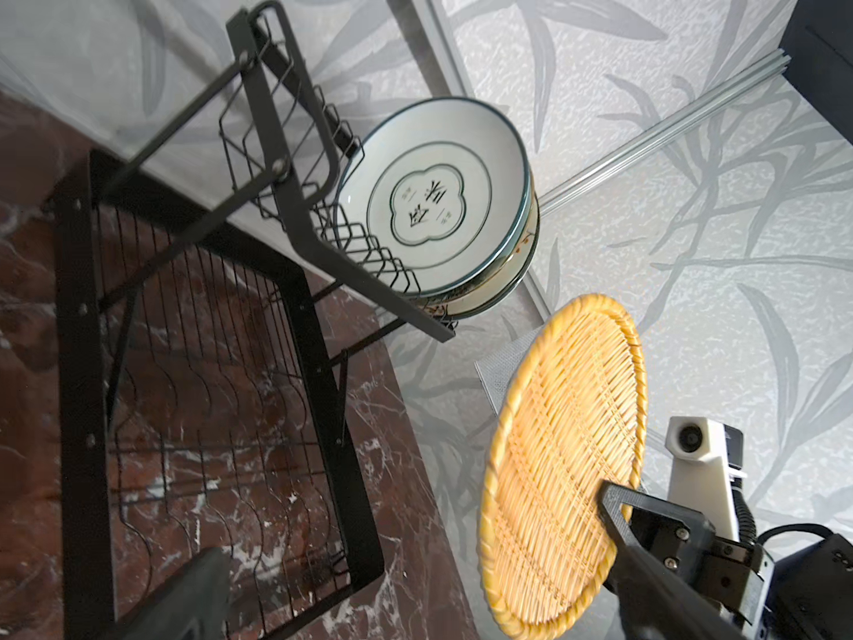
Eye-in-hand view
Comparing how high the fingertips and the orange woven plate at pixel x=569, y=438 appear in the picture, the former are lower.
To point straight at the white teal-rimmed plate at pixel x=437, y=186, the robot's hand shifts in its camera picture up.
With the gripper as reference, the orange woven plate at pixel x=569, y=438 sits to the right.
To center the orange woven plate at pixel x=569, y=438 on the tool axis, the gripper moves 9cm right and 6cm down.
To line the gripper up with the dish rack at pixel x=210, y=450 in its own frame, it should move 22cm left and 18cm down.
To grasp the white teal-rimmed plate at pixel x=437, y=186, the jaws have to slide right.
